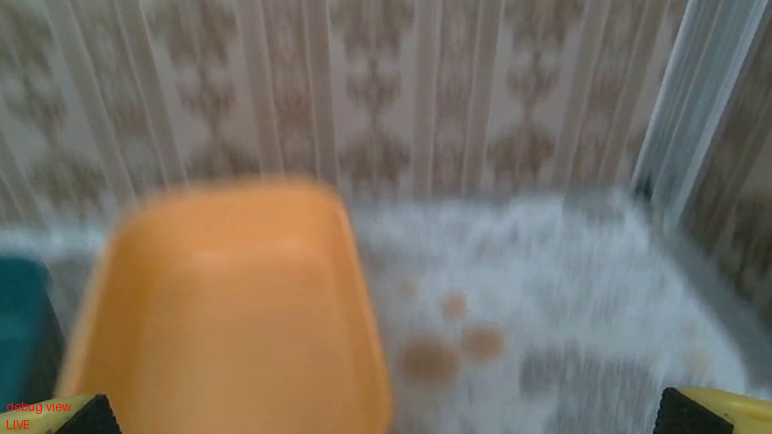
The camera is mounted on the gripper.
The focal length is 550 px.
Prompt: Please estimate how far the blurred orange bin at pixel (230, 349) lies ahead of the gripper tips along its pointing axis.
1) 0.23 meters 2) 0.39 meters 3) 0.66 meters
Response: 1

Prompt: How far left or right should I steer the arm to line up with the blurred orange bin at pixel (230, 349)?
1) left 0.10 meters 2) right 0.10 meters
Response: 1

